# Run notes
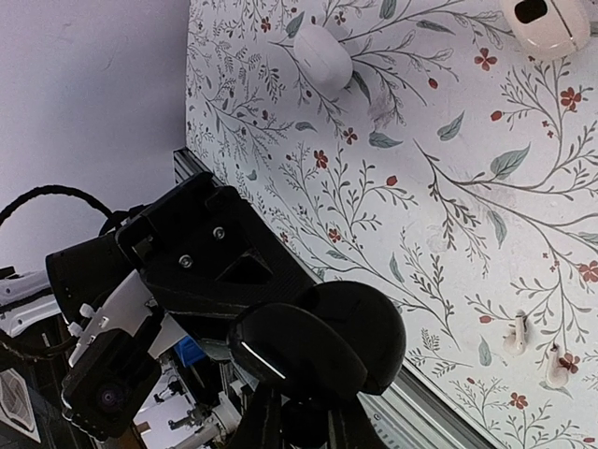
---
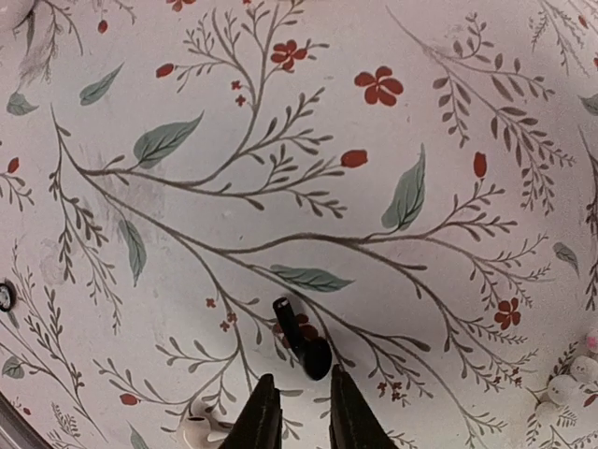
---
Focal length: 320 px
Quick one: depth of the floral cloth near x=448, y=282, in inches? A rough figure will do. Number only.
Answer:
4
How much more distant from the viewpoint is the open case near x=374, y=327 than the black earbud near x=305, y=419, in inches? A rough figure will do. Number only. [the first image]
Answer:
1
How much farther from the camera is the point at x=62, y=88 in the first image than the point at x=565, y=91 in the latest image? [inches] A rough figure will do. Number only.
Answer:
12
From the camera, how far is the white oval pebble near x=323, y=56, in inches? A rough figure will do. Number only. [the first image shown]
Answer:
9
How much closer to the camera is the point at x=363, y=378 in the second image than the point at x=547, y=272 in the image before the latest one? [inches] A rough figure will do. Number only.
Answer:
2
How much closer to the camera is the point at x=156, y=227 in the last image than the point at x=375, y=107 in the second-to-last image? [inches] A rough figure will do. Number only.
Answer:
5
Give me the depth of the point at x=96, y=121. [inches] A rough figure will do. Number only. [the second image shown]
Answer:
4
